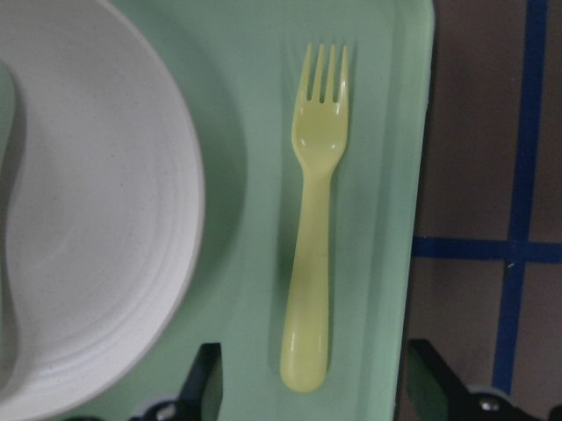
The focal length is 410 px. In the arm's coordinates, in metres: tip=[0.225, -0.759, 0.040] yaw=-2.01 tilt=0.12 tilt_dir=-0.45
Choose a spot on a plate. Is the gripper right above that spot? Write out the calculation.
Plate: pixel (102, 179)
Where the gripper would land: (309, 337)
Offset right in the picture: about -0.094 m
Offset up in the picture: about 0.076 m
Picture right, in the arm's axes = (cos(yaw), sin(yaw)) = (cos(-2.01), sin(-2.01)) = (-0.425, -0.905)
Picture up, in the arm's axes = (-sin(yaw), cos(yaw)) = (0.905, -0.425)
Move = offset right * picture right + offset up * picture up = -0.094 * (-0.425, -0.905) + 0.076 * (0.905, -0.425) = (0.109, 0.053) m
Target = tip + move = (0.225, -0.759) + (0.109, 0.053) = (0.334, -0.706) m
Distance to move = sqrt(0.109^2 + 0.053^2) = 0.121 m
Lined up (within 0.02 m)? 0.121 >= 0.02, so no
